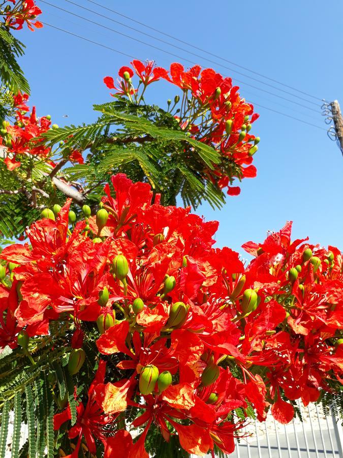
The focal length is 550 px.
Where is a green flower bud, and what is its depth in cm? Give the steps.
Pixel: (148, 379)
Edge pixels: (144, 394), (152, 365)
Size in the image = √((152 − 144)² + (394 − 365)²) = 30 px
Actual size ≈ 2.5 cm
Depth = focal length × actual size ÷ size in the image = 550 × 2.5 ÷ 30 = 45.8 cm
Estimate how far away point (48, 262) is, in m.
0.504
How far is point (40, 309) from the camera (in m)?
0.486
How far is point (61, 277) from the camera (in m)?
0.498
